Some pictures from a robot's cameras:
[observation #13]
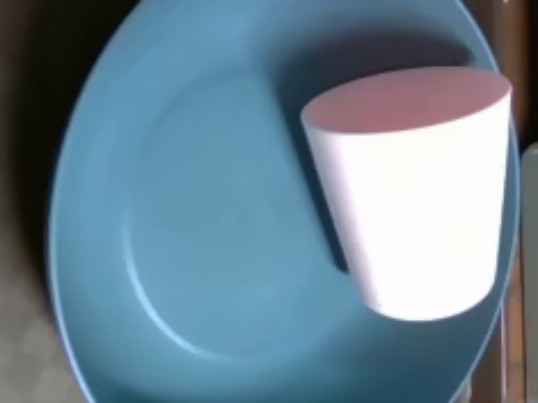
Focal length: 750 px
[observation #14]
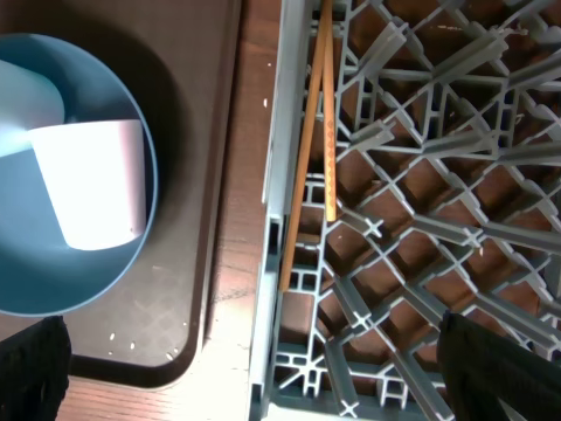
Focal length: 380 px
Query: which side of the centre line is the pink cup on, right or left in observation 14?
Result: Left.
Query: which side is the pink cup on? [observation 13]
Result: Right.
